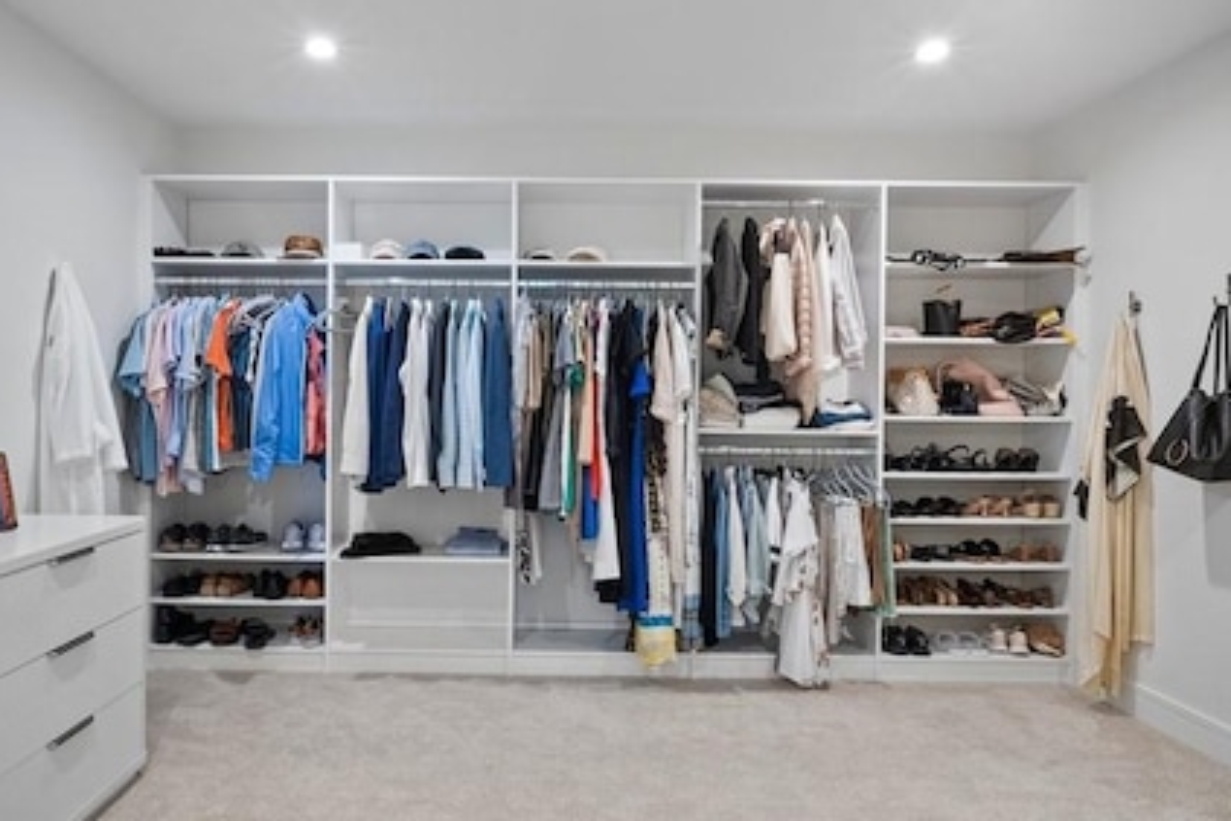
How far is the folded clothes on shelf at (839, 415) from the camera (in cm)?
317.0
